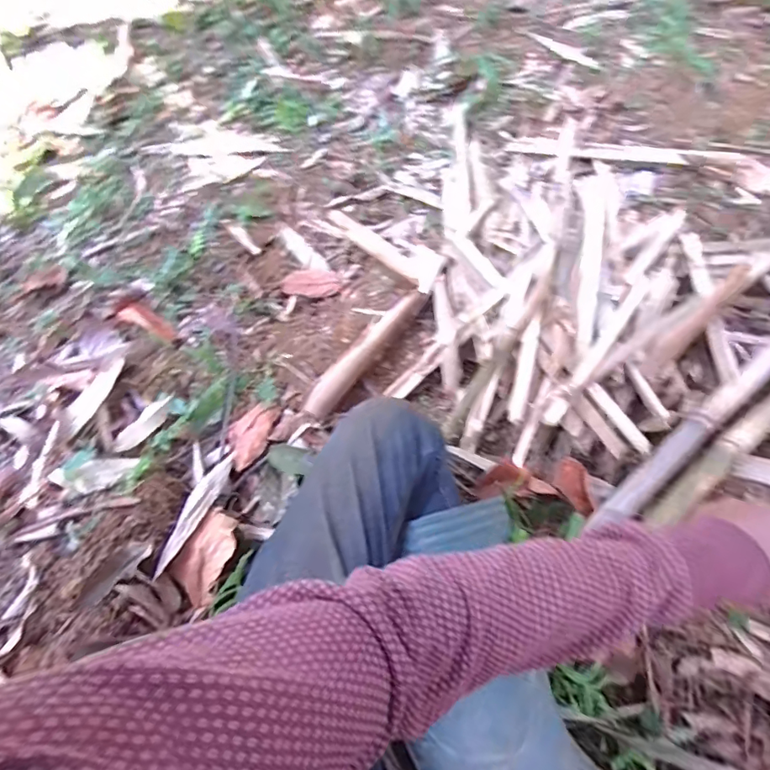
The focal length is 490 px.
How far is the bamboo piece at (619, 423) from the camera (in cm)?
58.2
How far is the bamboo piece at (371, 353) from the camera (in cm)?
70.9
